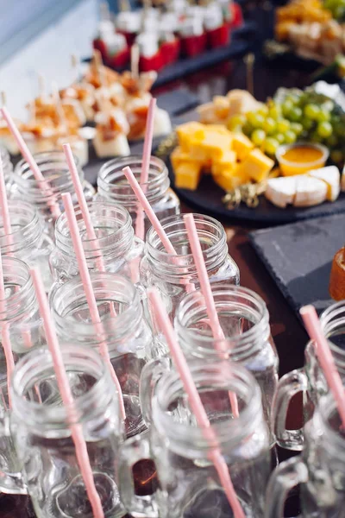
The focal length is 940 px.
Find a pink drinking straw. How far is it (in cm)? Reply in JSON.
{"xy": [89, 291], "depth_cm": 71.8}
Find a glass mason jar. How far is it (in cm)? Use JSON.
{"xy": [115, 332], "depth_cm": 71.6}
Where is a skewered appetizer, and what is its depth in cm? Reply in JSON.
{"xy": [111, 134], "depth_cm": 116.9}
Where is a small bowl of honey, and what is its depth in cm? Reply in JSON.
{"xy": [301, 157], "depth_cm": 109.9}
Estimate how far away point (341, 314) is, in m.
0.716
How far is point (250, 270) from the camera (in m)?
0.934
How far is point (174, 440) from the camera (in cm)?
65.9
